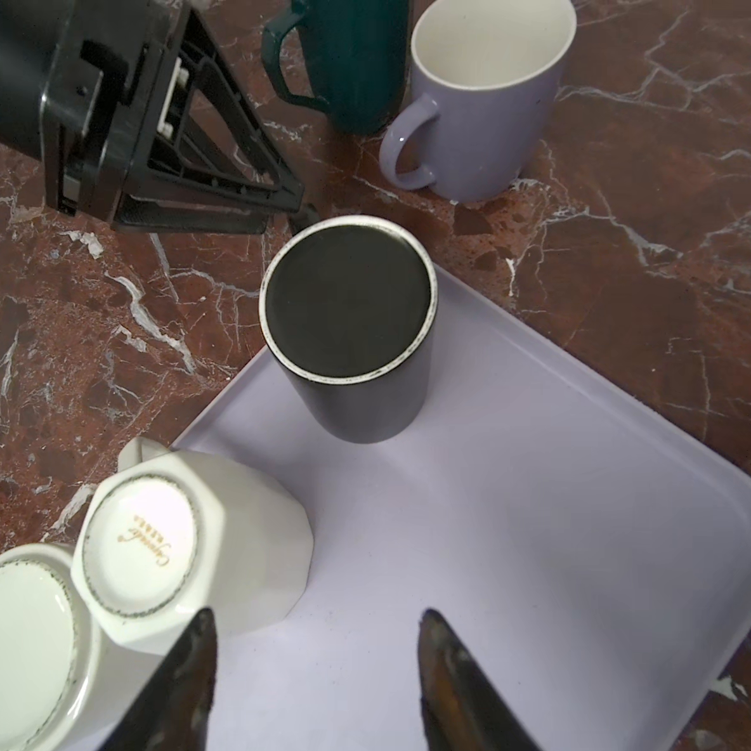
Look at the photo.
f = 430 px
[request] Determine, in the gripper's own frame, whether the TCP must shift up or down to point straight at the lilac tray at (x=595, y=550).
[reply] For pointing at the lilac tray at (x=595, y=550), the required vertical shift in the gripper's own frame is down.
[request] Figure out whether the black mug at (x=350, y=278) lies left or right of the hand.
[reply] Going by the photo, right.
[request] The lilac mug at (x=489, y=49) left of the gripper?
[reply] nope
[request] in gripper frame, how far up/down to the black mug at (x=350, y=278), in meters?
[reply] For the arm to point straight at the black mug at (x=350, y=278), its up/down shift in the gripper's own frame is 0.041 m up.
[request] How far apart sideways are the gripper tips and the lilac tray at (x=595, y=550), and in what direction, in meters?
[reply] About 0.144 m right, I think.
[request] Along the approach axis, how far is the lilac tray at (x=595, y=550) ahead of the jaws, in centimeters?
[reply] Something like 10.0 cm.
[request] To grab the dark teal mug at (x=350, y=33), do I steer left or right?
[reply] Hmm, right.
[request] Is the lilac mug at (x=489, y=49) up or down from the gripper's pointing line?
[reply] For pointing at the lilac mug at (x=489, y=49), the required vertical shift in the gripper frame is up.
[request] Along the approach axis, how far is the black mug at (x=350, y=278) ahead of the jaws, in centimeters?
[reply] Roughly 13.0 cm.
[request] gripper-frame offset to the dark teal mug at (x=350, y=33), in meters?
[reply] The gripper should go 0.021 m right, 0.152 m up and 0.270 m forward.
